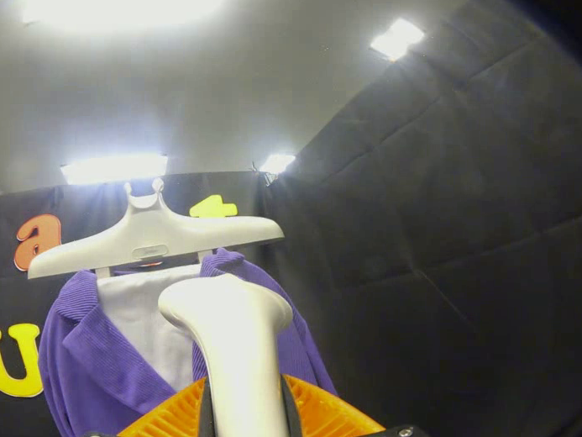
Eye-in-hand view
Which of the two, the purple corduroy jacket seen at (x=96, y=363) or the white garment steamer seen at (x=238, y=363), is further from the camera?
Of the purple corduroy jacket seen at (x=96, y=363) and the white garment steamer seen at (x=238, y=363), the one farther from the camera is the purple corduroy jacket.
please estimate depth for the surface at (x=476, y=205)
The surface at (x=476, y=205) is at a depth of 19.2 in.
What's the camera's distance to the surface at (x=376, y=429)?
The distance from the camera to the surface at (x=376, y=429) comes out to 2.7 in.
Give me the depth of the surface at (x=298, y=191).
The camera sees the surface at (x=298, y=191) at a depth of 44.9 in.
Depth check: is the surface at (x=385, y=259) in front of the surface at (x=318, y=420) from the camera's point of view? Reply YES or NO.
NO
